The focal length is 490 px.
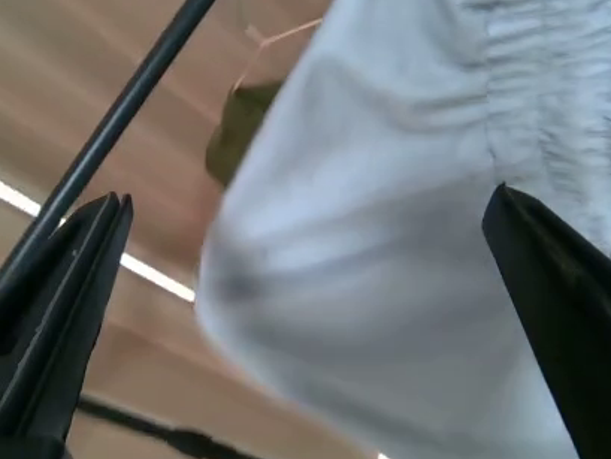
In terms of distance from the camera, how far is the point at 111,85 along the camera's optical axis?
694mm

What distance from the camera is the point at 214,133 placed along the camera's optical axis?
0.767 m

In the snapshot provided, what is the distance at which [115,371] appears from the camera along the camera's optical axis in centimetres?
82.5

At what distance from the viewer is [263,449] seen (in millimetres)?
1053

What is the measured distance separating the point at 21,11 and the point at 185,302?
523 millimetres

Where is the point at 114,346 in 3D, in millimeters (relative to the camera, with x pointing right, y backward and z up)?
(-331, -821, -202)

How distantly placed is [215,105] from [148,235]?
0.804 feet

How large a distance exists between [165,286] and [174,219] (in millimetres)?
124

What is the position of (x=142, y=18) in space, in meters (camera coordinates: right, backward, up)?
(-0.234, -0.683, 0.304)

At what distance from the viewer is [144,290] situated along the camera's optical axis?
83.0 centimetres

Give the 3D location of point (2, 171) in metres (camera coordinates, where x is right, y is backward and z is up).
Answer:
(-0.420, -0.643, 0.081)

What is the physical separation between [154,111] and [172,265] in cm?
26.5

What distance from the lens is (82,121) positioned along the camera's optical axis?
69.1cm

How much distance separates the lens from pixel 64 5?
2.068 ft

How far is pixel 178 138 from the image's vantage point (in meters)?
0.782

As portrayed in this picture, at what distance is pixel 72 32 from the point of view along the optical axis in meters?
0.644

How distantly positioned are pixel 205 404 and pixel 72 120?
585 mm
